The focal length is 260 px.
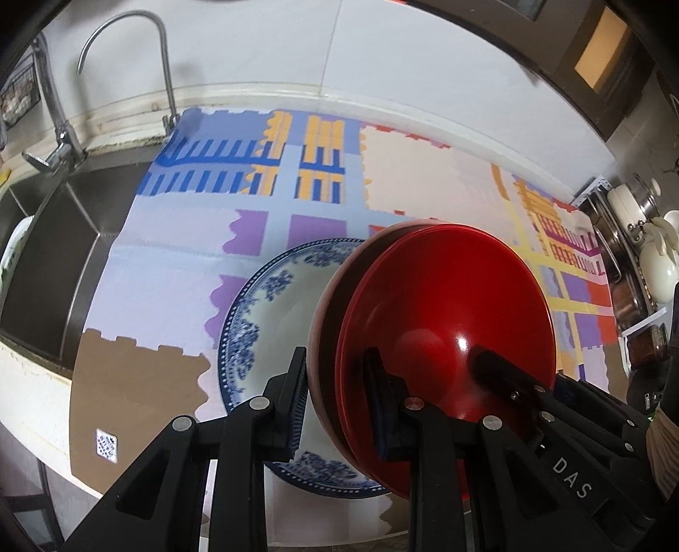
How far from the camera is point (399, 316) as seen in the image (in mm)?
142

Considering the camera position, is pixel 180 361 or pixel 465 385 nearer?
pixel 465 385

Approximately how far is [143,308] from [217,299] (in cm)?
7.9

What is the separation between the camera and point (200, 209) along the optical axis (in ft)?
0.837

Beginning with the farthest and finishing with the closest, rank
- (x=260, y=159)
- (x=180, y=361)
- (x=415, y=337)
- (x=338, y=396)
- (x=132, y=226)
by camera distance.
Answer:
(x=260, y=159) → (x=132, y=226) → (x=180, y=361) → (x=415, y=337) → (x=338, y=396)

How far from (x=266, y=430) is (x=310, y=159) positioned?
335 mm

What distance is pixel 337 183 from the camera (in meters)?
0.310

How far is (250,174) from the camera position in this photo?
290mm

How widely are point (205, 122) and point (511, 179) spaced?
23.52 inches

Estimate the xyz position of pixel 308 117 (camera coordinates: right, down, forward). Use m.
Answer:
(-0.045, -0.278, 0.356)

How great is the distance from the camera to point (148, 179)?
10.31 inches

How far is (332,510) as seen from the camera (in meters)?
0.155

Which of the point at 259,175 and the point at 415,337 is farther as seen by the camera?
the point at 259,175

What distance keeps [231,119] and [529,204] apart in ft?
1.935

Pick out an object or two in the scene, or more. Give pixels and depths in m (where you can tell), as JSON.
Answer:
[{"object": "blue-and-white patterned plate", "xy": [263, 322], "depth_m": 0.194}, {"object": "steel sink", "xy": [55, 254]}, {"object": "red bowl", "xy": [446, 306], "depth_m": 0.144}, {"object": "mat", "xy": [407, 169], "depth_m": 0.355}]

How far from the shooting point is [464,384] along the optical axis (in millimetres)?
141

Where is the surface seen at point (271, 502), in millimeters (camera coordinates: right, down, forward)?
(-51, 168, 150)

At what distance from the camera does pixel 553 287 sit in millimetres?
328
